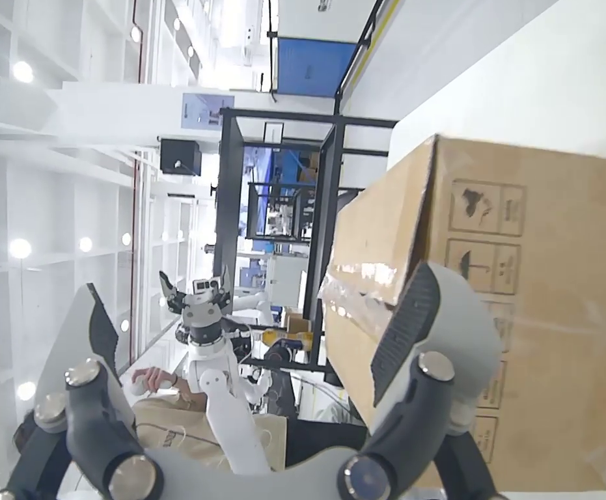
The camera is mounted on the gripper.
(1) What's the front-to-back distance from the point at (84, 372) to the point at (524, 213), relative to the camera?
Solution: 0.152 m
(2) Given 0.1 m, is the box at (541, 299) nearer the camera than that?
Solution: nope
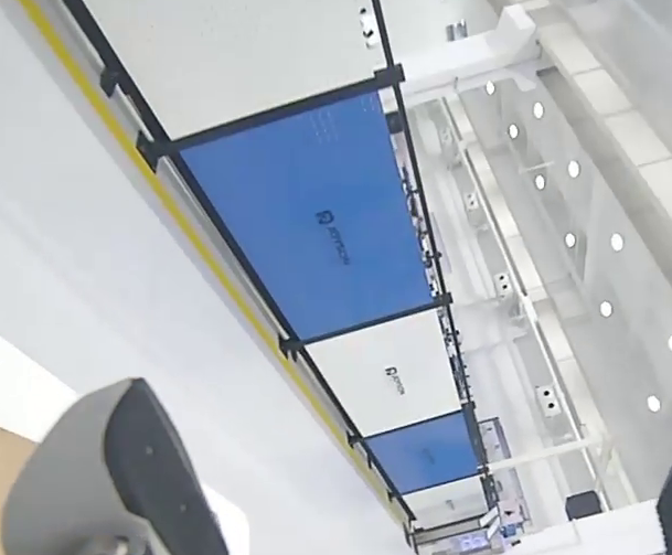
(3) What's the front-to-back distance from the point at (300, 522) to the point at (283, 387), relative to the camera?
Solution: 0.469 m
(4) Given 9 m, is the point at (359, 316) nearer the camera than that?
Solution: yep
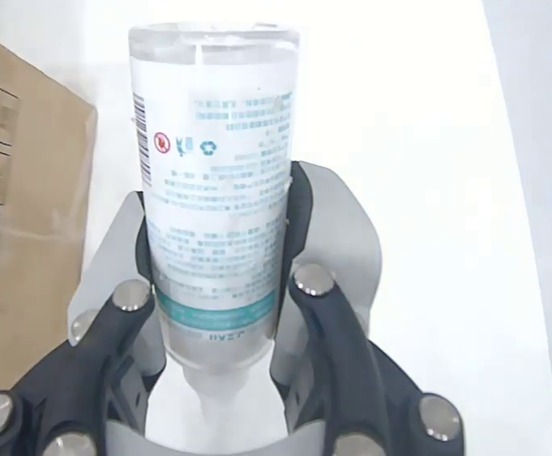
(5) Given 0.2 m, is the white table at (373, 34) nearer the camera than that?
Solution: nope
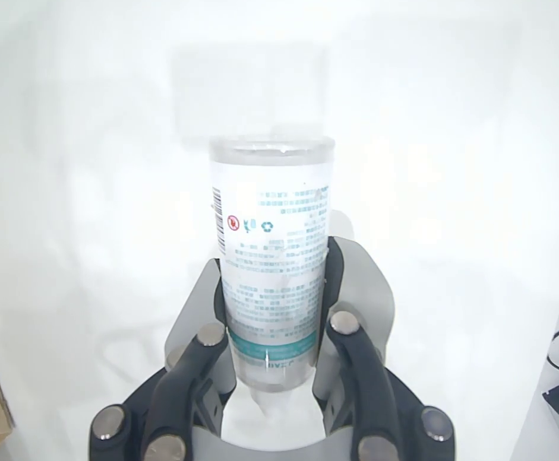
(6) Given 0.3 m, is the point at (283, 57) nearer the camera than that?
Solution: yep
